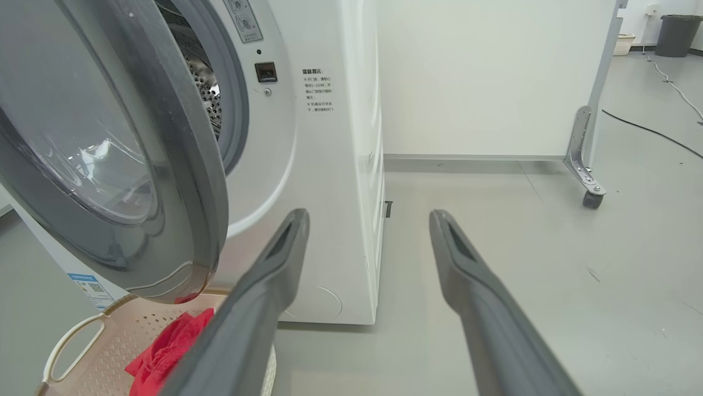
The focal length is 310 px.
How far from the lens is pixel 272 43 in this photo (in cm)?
31.9

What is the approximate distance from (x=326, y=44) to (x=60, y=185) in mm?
397

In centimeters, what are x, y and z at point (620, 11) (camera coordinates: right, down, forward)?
(60.8, -42.3, 67.7)

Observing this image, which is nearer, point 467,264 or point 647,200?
point 467,264

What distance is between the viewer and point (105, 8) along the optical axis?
0.529ft

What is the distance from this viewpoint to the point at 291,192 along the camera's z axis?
15.41 inches

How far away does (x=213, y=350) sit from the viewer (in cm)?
6.0

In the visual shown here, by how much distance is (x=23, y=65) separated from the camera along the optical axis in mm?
364

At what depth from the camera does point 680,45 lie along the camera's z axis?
2157 millimetres

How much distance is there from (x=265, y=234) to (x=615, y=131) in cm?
140.6

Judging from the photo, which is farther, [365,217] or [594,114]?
[594,114]

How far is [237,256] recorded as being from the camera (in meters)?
0.462

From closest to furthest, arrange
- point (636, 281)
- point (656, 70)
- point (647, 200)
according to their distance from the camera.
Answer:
point (636, 281), point (647, 200), point (656, 70)

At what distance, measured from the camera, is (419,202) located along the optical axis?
0.894 meters

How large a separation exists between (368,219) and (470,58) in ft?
1.915

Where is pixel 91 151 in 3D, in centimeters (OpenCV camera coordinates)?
(-35.5, -6.4, 41.8)

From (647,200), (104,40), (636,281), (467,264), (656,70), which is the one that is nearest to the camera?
(467,264)

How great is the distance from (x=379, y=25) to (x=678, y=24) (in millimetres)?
2807

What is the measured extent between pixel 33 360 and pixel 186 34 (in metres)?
0.685

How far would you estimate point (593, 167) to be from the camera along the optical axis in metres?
0.967

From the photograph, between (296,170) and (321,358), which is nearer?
(296,170)

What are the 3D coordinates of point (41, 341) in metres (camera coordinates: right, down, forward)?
(-0.630, 0.289, 0.586)

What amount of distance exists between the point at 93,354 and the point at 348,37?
1.792ft
